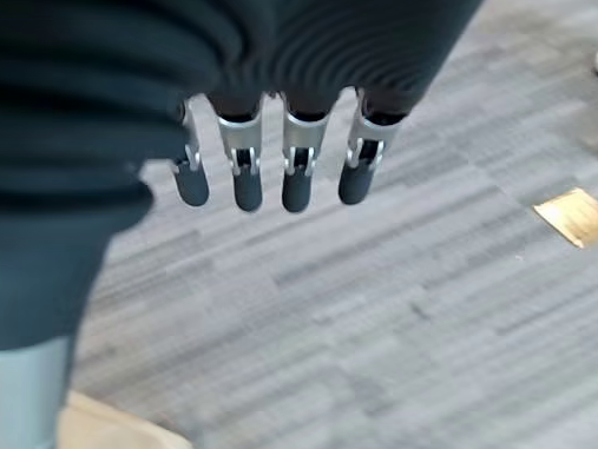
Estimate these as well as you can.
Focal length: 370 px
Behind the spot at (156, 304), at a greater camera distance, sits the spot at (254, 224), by 10.1 centimetres.
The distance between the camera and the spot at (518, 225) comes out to 74.7 centimetres.
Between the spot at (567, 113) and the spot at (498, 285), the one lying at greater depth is the spot at (567, 113).
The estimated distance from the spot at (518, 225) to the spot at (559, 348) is 23.2 centimetres.
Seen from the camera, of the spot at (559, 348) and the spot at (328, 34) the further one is the spot at (559, 348).
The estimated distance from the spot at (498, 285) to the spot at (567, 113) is 49.1 centimetres.
